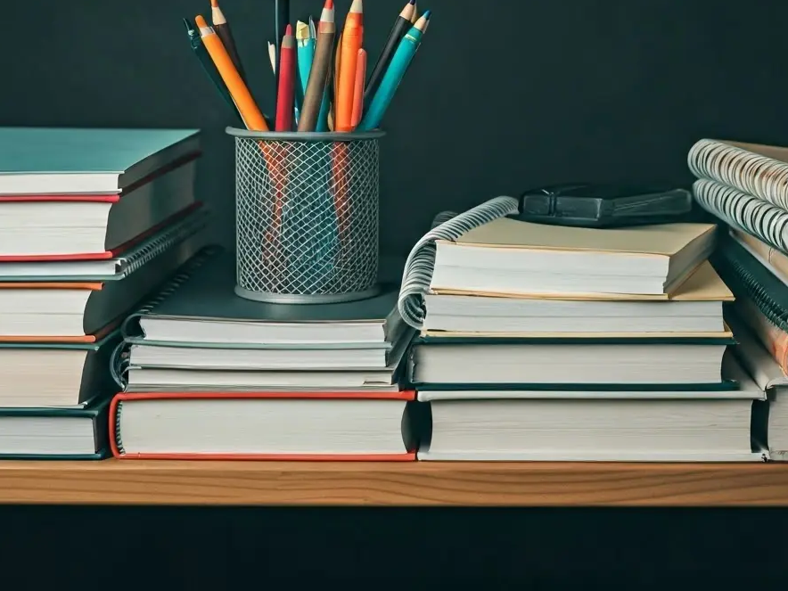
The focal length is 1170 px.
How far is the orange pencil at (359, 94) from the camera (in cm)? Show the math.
Opposite edges: (361, 48), (355, 128)
Actual size across the view ≈ 5.8 cm
Size in pixels = √((361 − 355)² + (128 − 48)²) = 80 px
Depth = focal length × actual size / size in pixels = 1170 × 5.8 / 80 = 84.8 cm
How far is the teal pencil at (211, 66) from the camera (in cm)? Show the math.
Opposite edges: (186, 18), (237, 120)
Actual size across the view ≈ 8.4 cm
Size in pixels = √((237 − 186)² + (120 − 18)²) = 114 px
Depth = focal length × actual size / size in pixels = 1170 × 8.4 / 114 = 86.2 cm
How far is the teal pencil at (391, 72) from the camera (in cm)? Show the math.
Opposite edges: (427, 10), (364, 131)
Actual size across the view ≈ 10.1 cm
Size in pixels = √((427 − 364)² + (131 − 10)²) = 136 px
Depth = focal length × actual size / size in pixels = 1170 × 10.1 / 136 = 86.9 cm
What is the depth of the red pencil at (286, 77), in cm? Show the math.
Opposite edges: (289, 25), (283, 131)
Actual size across the view ≈ 7.7 cm
Size in pixels = √((289 − 283)² + (131 − 25)²) = 106 px
Depth = focal length × actual size / size in pixels = 1170 × 7.7 / 106 = 85.0 cm
